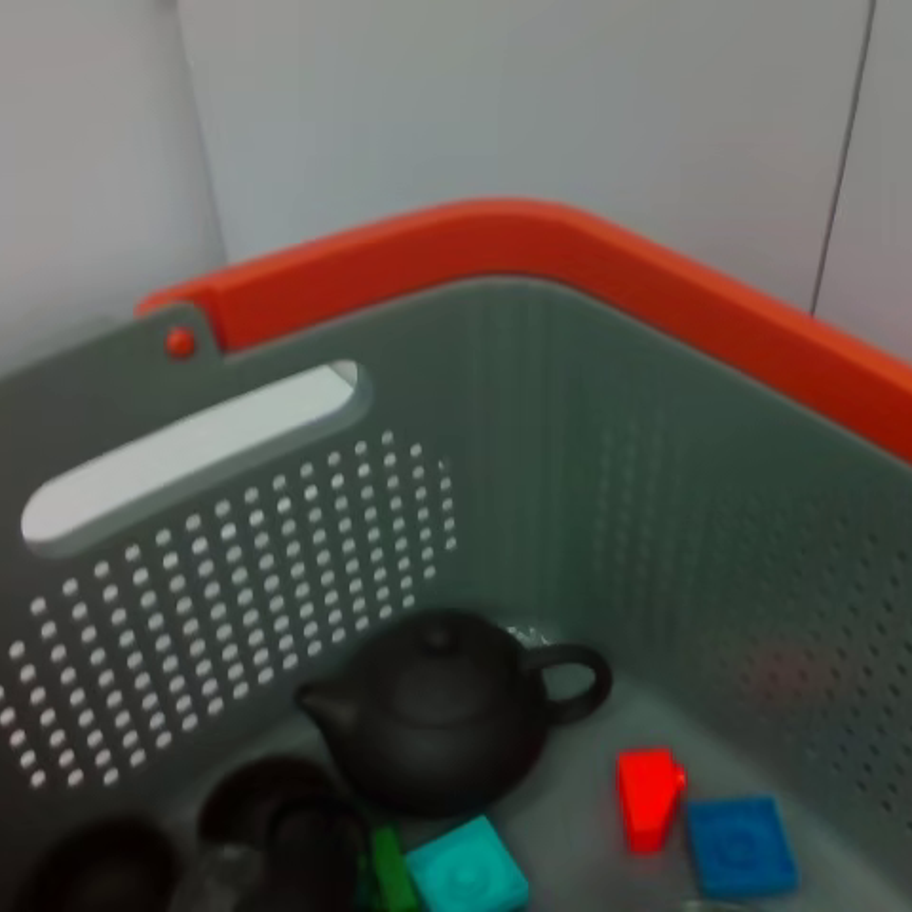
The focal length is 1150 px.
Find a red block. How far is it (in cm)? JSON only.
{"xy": [648, 778], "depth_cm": 41.2}
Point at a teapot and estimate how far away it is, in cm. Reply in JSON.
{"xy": [434, 722], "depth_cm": 39.2}
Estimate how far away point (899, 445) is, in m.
0.31
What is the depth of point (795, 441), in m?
0.34
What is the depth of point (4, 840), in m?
0.36
